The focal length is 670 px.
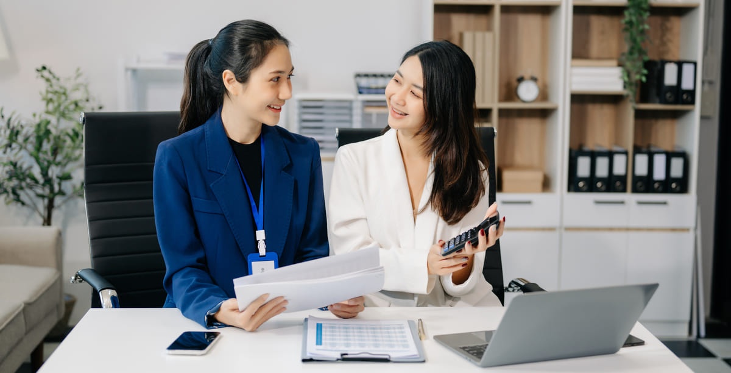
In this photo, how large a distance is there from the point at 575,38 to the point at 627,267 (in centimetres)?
125

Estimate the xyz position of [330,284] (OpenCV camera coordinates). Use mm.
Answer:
(-67, 188, 1295)

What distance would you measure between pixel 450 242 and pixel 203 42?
882mm

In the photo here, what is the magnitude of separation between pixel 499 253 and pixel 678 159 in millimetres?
1767

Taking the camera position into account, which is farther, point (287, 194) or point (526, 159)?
point (526, 159)

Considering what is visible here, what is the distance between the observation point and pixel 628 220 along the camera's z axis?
11.3 feet

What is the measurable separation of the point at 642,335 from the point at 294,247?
888 millimetres

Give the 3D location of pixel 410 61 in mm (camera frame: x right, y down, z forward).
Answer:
(124, -348, 1872)

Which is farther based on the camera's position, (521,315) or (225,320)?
(225,320)

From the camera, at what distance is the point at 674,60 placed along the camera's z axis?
11.3ft

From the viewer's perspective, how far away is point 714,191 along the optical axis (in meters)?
3.71

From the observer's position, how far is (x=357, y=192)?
1.88 meters

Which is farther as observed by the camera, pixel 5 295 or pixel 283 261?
pixel 5 295

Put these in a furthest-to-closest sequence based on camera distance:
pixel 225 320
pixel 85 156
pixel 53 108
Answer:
1. pixel 53 108
2. pixel 85 156
3. pixel 225 320

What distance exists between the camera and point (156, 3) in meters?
3.56

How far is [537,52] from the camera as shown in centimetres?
368

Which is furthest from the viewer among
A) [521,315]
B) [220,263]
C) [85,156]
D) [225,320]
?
[85,156]

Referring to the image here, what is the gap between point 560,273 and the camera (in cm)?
348

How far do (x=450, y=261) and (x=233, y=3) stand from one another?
2407 mm

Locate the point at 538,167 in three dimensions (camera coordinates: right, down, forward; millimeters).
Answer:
(963, -103, 3746)

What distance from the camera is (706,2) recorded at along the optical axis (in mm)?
3627

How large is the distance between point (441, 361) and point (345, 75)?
2593mm

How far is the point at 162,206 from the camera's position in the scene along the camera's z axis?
5.41ft
